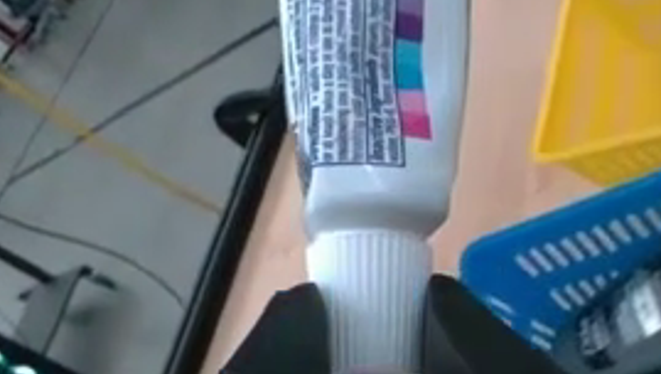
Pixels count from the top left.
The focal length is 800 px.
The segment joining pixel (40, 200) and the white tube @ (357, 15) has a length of 15 ft.
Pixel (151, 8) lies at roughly 17 ft from the camera.
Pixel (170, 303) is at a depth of 9 ft.
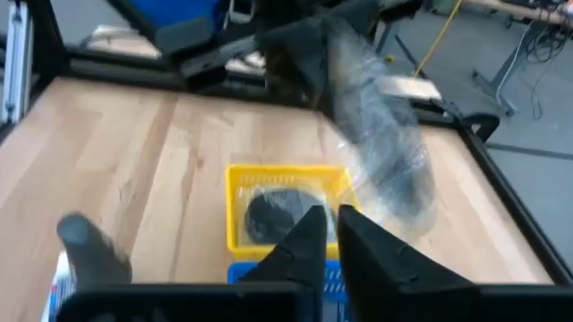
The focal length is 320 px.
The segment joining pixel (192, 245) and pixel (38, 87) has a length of 1 ft.
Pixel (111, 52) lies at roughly 2 ft from the camera.
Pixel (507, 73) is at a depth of 8 ft.
